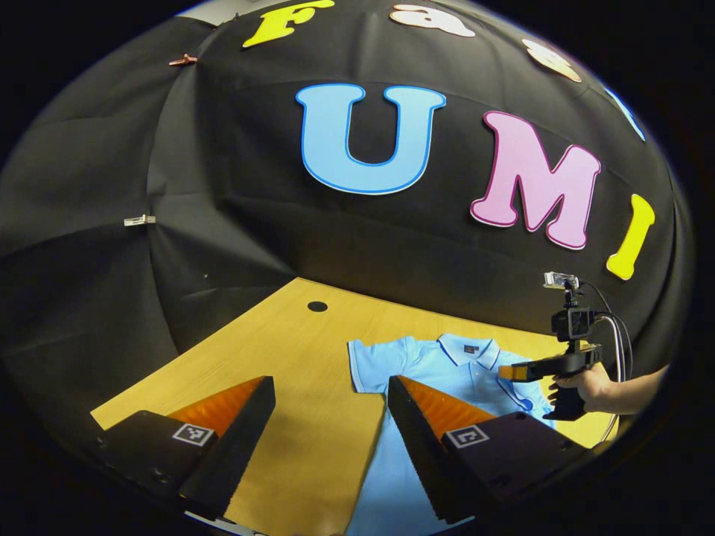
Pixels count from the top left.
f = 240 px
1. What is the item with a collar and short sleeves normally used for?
Wearing on the upper body
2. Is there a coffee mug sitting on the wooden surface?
No, there is no coffee mug on the wooden surface.
3. What's the distance between the table located at (275, 350) and the spot at pixel (195, 187)? (in cm)
about 54.8 cm
4. depth of the shirt located at (432, 357)
(in cm)
about 46.7 cm
5. Estimate the distance between the camera and the table located at (275, 350). (in cm)
about 42.8 cm
6. Tell me whether the spot at pixel (503, 133) is closer to the camera than the spot at pixel (195, 187).
yes
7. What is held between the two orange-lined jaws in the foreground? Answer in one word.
Nothing
